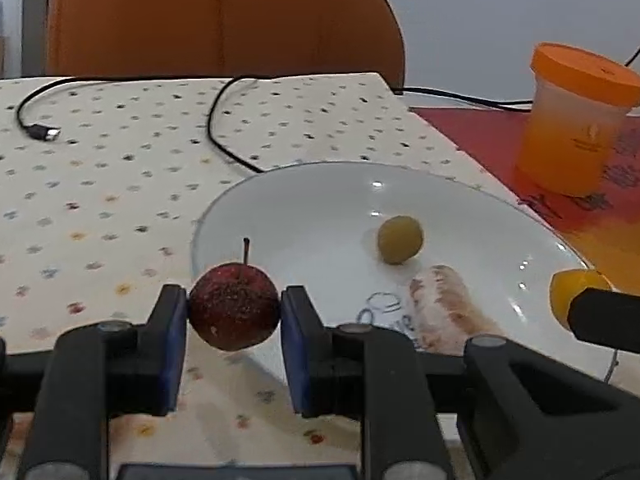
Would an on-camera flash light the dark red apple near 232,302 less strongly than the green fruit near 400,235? no
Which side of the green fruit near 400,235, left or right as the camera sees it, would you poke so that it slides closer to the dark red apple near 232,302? right
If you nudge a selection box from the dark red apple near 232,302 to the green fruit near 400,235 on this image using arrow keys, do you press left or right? right
